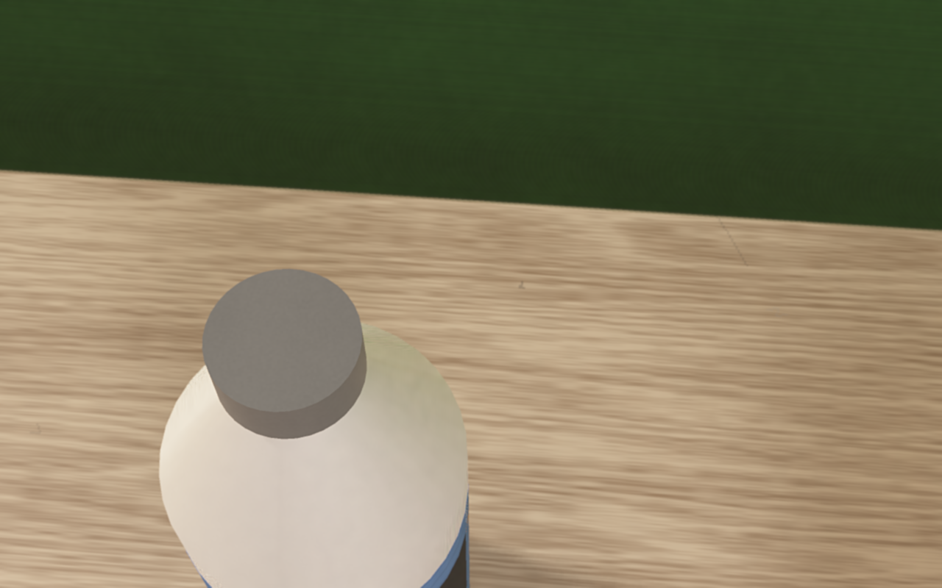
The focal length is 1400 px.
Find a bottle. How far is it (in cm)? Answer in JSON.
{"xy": [315, 449], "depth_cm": 27.6}
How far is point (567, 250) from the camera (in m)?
0.493
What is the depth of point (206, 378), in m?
0.304
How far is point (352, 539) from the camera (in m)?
0.291
